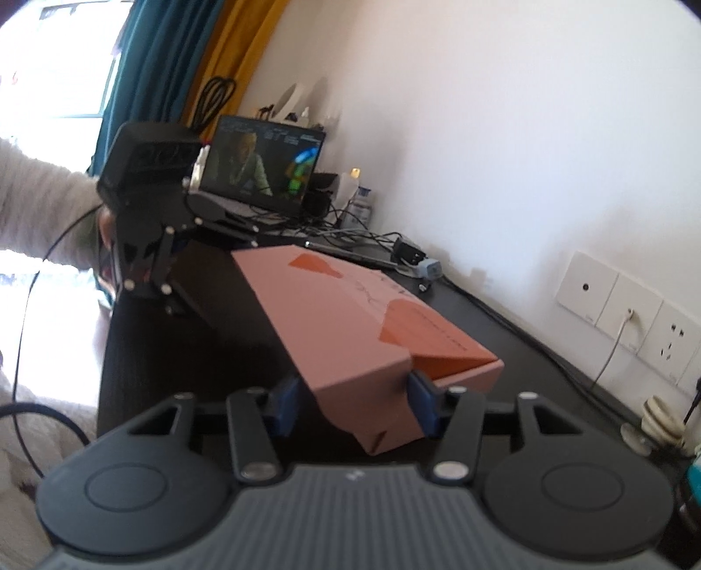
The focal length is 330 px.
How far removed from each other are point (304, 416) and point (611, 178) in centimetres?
53.1

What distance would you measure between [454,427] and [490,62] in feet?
2.48

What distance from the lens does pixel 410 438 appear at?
198 mm

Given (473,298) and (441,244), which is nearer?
(473,298)

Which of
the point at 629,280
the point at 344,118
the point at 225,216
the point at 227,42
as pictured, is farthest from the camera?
the point at 227,42

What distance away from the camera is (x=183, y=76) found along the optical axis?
40.91 inches

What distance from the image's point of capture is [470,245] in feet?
1.98

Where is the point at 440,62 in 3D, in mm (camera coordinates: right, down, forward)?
(221, -598, 636)

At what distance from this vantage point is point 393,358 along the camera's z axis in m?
0.14

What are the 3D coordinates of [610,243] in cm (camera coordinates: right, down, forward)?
(38.9, -8.4, 37.1)

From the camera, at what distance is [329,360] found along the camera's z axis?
0.14 m

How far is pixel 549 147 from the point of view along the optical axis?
1.463 ft

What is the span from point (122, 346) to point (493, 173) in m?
0.63

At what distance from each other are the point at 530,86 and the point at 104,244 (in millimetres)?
722

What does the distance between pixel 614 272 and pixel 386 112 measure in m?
0.73

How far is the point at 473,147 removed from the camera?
585 millimetres

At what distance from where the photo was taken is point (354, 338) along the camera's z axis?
0.15 metres

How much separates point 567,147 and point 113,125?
60.49 inches

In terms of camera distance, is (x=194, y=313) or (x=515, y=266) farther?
(x=515, y=266)

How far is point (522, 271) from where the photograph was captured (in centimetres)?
50.8

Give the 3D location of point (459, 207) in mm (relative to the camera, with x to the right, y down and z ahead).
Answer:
(220, -190, 625)

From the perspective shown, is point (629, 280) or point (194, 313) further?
point (629, 280)

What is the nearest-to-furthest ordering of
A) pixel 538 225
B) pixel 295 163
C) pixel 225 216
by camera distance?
pixel 225 216
pixel 538 225
pixel 295 163
